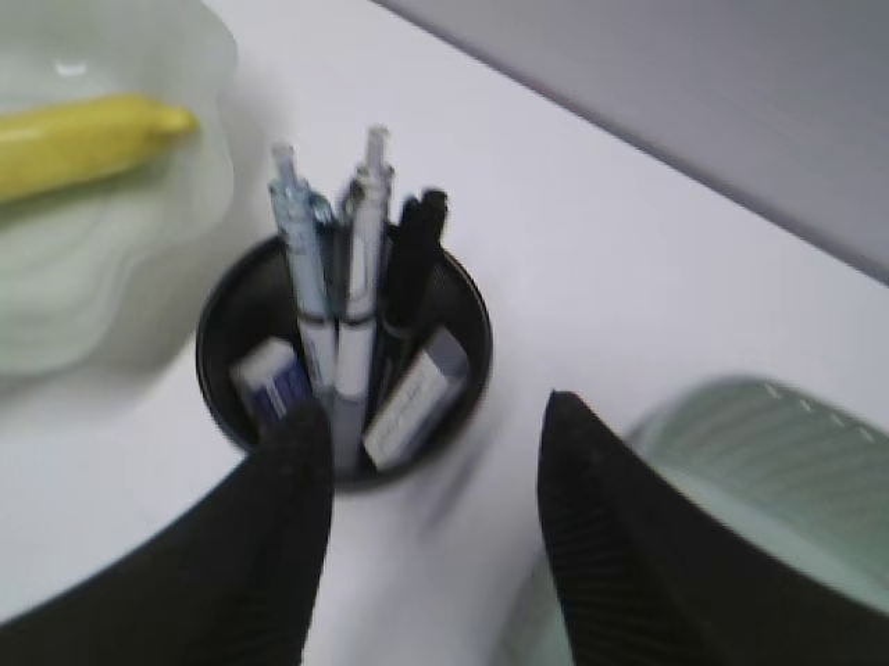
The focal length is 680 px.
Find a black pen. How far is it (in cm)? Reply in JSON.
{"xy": [411, 262], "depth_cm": 20.0}
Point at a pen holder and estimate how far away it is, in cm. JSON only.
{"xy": [252, 305], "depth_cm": 20.0}
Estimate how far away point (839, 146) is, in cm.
28.2
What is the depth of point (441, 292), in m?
0.208
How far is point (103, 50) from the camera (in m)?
0.304
